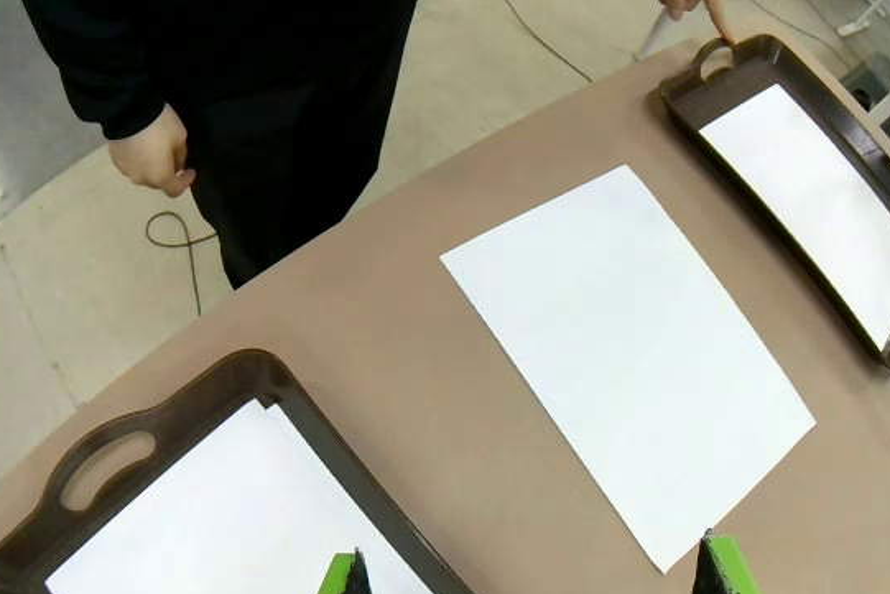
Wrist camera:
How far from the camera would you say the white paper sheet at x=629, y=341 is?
47.0 centimetres

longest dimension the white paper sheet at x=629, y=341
29.4 centimetres

